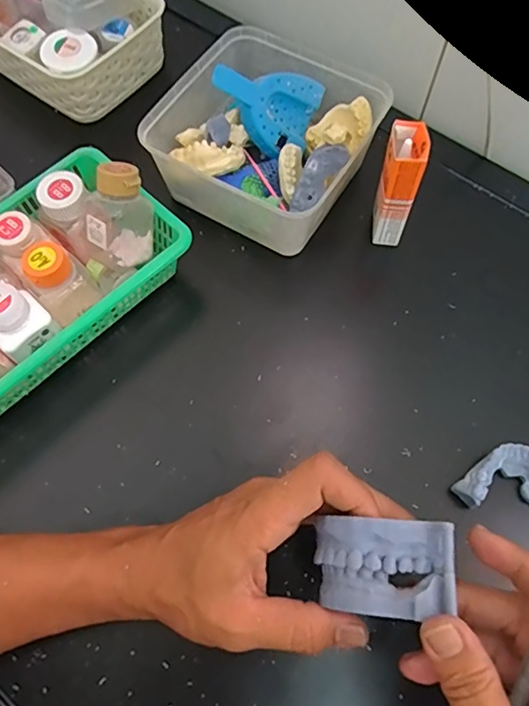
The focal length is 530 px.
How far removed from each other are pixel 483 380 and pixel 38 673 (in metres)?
0.367

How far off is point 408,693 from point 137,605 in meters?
0.177

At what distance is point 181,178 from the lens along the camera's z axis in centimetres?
44.3

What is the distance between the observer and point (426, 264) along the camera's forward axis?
45.0cm

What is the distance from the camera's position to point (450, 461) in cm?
38.3

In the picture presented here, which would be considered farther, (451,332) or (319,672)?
(451,332)

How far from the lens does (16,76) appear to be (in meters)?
0.525

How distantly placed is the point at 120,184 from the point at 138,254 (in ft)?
0.187

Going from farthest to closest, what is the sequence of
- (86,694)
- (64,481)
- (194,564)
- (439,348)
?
(439,348), (64,481), (86,694), (194,564)

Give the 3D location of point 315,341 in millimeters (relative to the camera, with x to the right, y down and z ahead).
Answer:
(41, -9, 421)

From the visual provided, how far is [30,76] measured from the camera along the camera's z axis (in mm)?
512

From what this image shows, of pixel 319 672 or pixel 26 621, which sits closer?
pixel 26 621

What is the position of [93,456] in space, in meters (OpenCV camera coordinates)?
(-0.126, 0.077, 0.389)

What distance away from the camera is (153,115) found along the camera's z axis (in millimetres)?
429

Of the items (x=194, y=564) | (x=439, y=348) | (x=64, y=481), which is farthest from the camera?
(x=439, y=348)

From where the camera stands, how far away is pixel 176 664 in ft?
1.085

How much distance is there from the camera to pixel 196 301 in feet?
1.470

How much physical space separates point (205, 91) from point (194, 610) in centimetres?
41.3

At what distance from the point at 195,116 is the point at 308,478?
35.1cm

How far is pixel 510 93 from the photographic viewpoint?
1.896 ft

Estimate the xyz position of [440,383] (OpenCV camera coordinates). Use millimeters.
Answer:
(136, 23, 406)

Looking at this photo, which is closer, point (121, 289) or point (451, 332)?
point (121, 289)

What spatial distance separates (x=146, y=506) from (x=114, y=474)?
0.113 ft
